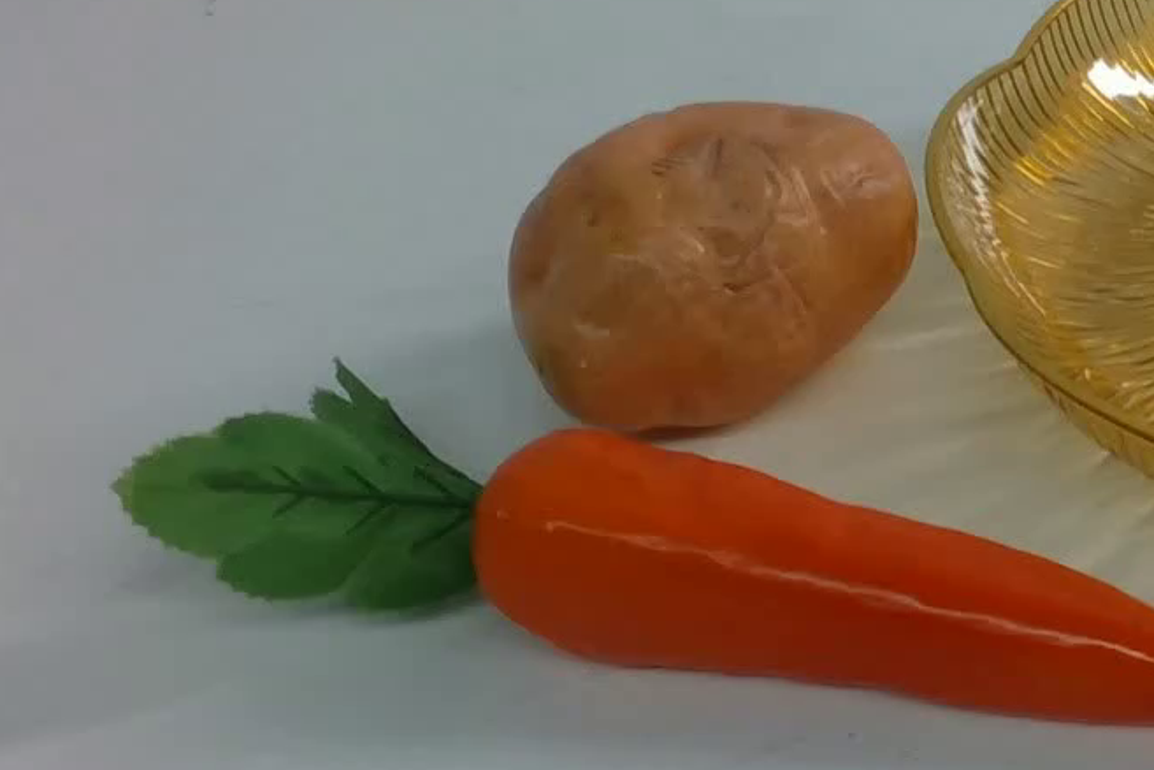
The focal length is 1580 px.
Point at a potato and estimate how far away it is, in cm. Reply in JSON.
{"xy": [719, 232], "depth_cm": 31.3}
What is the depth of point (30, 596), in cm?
31.7
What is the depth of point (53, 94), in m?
0.473
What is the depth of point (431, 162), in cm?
43.4
